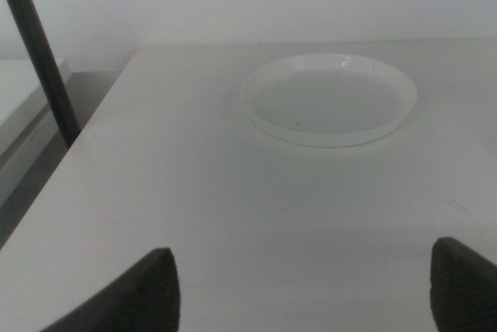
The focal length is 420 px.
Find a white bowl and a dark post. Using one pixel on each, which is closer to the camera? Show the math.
White bowl: pixel (328, 97), depth ≈ 46.6 cm
Dark post: pixel (41, 68), depth ≈ 37.7 cm
Comparison: 37.7 < 46.6
Closer: dark post
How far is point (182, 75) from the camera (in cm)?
52.6
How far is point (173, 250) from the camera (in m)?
0.29
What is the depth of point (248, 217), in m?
0.32
